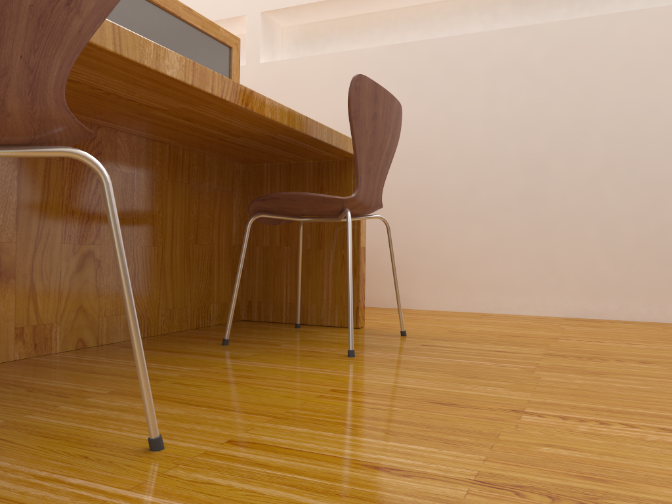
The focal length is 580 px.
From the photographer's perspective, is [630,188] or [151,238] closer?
[151,238]

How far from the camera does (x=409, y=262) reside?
8.61 feet

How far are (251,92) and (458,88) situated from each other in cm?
149

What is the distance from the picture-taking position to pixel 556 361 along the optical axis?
135 cm

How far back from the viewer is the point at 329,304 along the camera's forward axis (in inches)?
76.5

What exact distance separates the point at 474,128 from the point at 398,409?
6.05 ft

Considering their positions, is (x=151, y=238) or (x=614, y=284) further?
(x=614, y=284)

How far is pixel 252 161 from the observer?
2011 millimetres

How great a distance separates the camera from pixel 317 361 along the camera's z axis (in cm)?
131

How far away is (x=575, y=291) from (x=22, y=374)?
198cm

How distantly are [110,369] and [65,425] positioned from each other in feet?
1.29

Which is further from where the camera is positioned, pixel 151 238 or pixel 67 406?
pixel 151 238

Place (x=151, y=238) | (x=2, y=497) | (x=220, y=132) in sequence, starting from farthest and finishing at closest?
(x=151, y=238), (x=220, y=132), (x=2, y=497)

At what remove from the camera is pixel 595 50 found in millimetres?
2317

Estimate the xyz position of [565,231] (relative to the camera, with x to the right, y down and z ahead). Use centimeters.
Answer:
(93, -8, 236)

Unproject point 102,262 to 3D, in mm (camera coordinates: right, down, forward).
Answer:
(-598, 26, 1488)

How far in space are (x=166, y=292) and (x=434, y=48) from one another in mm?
1639

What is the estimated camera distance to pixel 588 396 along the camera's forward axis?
102 cm

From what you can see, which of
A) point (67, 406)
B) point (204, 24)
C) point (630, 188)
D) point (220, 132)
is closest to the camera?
point (67, 406)

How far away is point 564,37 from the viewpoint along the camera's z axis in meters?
2.36

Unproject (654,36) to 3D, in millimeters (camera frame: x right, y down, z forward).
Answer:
(1222, -827, 2232)

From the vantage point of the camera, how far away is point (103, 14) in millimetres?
659

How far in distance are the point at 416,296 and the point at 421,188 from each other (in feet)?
1.60
